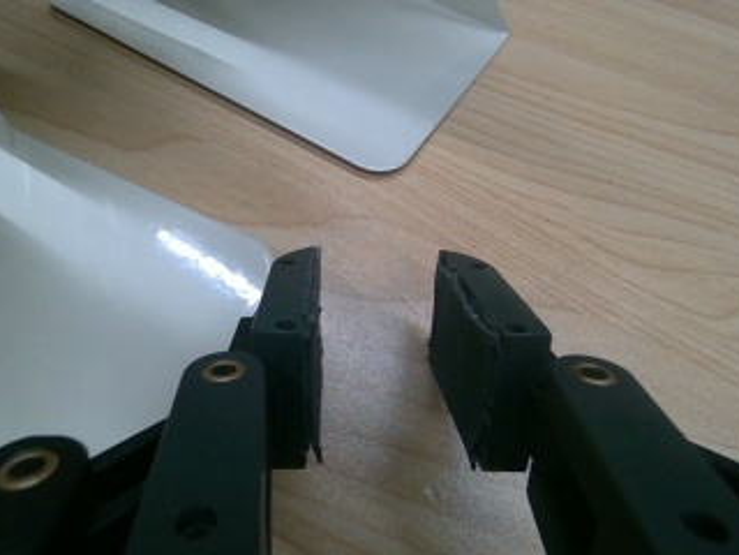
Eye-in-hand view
What's the distance from my viewpoint to the glossy white divider at column 21, row 348?
A) 17 cm B) 10 cm C) 6 cm D) 4 cm
B) 10 cm
How far is the spot at pixel column 342, row 521 from the glossy white divider at column 21, row 348?
A) 8 cm B) 31 cm C) 63 cm D) 15 cm
A) 8 cm
Find the distance between the spot at pixel column 72, row 274 and the spot at pixel column 476, row 475.
A) 10 cm B) 15 cm
A) 10 cm
For this image, determine the depth of the spot at pixel column 476, row 475.
A) 16 cm B) 10 cm
B) 10 cm
Depth reading at the spot at pixel column 109, row 320?
A) 11 cm B) 5 cm
A) 11 cm
Is the spot at pixel column 31, row 461 less than 3 cm from the camera?
A) Yes B) No
B) No
From where this photo was taken, how far away is the spot at pixel column 342, row 521?
A) 9 cm B) 39 cm C) 19 cm D) 79 cm
A) 9 cm
hey which is further back, the spot at pixel column 72, row 274 or the spot at pixel column 310, row 352
A) the spot at pixel column 72, row 274 B) the spot at pixel column 310, row 352
A) the spot at pixel column 72, row 274
